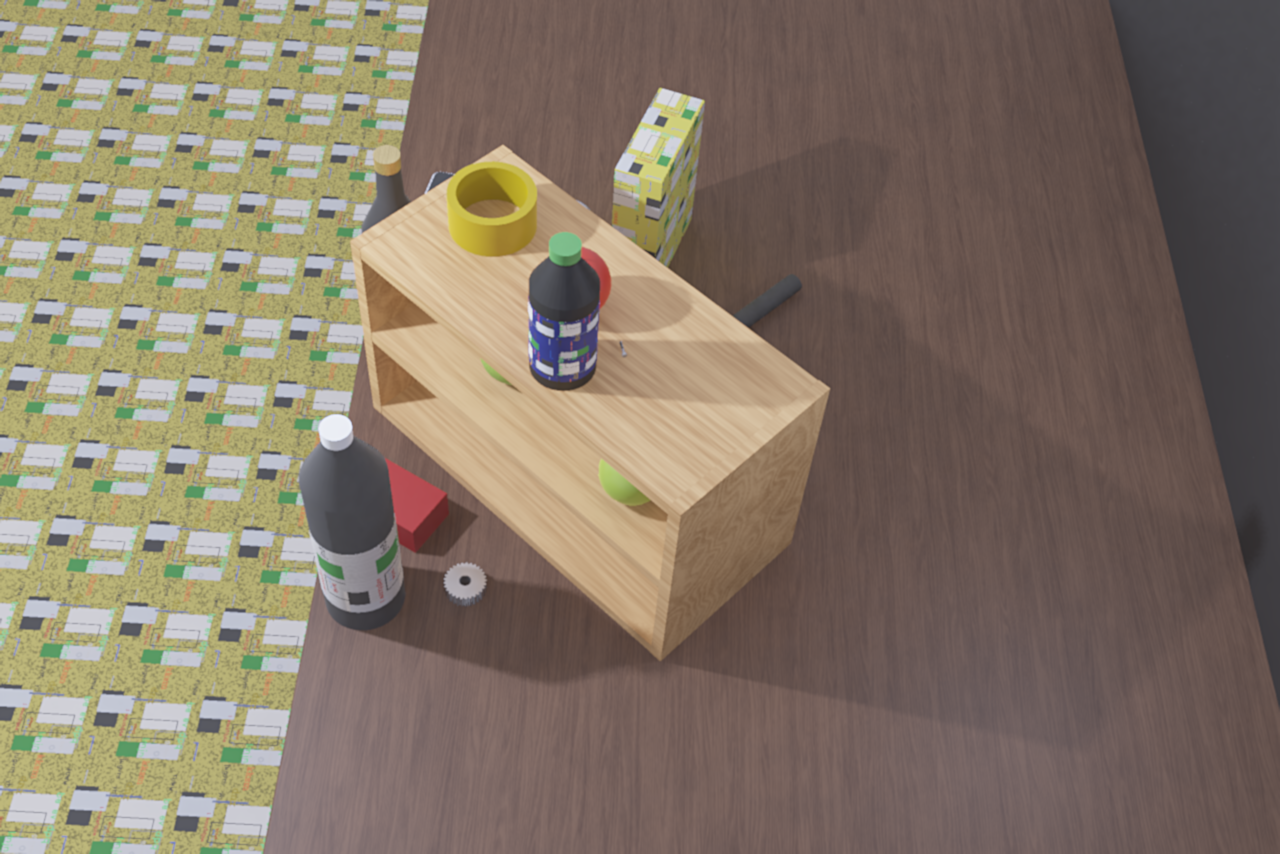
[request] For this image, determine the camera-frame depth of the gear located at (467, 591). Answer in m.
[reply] approximately 1.65 m
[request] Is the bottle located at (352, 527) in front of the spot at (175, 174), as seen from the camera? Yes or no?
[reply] yes
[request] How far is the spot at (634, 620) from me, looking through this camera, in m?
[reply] approximately 1.64 m
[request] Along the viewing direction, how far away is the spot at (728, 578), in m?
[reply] approximately 1.64 m
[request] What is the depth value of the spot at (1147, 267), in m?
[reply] approximately 2.03 m
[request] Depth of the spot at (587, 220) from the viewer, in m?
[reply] approximately 1.63 m
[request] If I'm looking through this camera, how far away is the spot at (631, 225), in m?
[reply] approximately 1.85 m
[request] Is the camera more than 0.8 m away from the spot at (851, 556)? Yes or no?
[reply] yes
